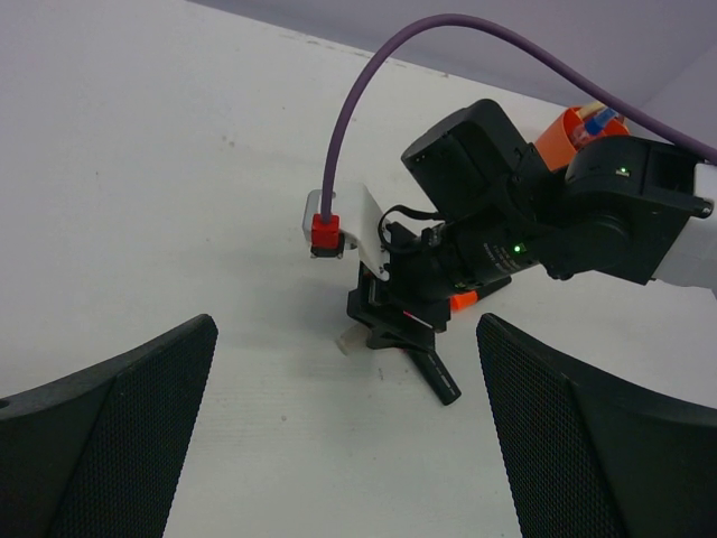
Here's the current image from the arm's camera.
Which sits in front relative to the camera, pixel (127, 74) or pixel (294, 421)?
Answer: Pixel (294, 421)
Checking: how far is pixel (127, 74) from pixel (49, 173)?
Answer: ~16.0 cm
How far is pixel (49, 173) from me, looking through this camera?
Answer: ~40.7 cm
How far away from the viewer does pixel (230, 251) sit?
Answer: ~43.9 cm
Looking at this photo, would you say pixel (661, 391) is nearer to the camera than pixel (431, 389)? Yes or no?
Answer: No
